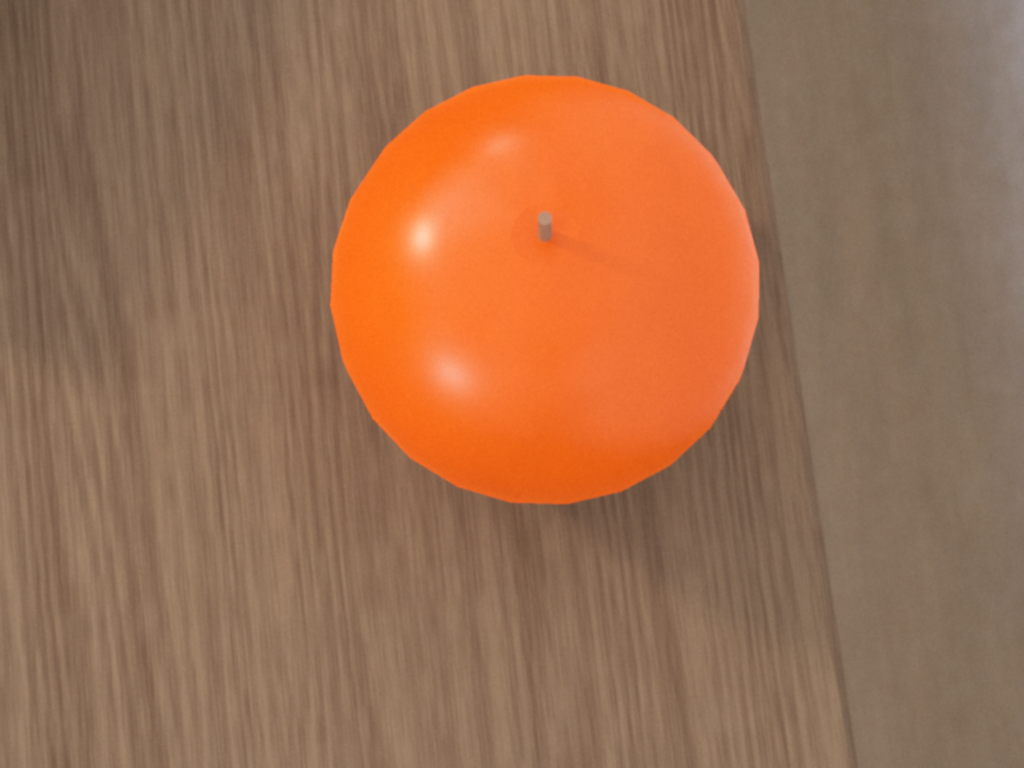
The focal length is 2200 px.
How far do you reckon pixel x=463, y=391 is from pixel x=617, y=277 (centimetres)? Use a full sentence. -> The Euclidean distance from pixel x=463, y=391 to pixel x=617, y=277 measures 3.5 centimetres.
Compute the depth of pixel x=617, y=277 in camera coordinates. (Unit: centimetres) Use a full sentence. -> Pixel x=617, y=277 has a depth from the camera of 39.2 centimetres.
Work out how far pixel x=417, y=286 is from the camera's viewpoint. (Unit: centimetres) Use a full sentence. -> Pixel x=417, y=286 sits 39.7 centimetres from the camera.
